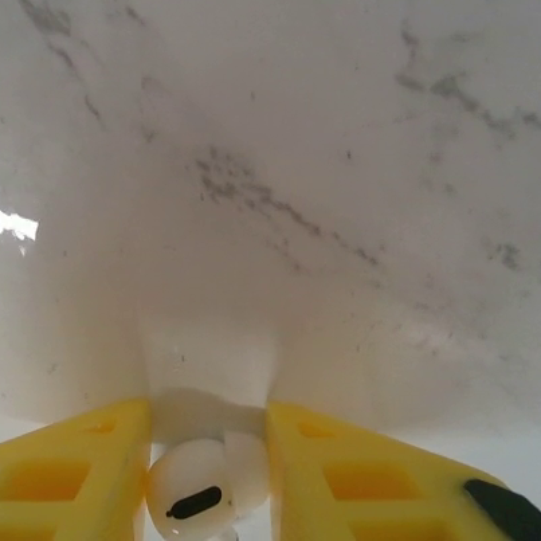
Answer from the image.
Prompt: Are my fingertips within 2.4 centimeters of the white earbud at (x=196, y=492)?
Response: yes

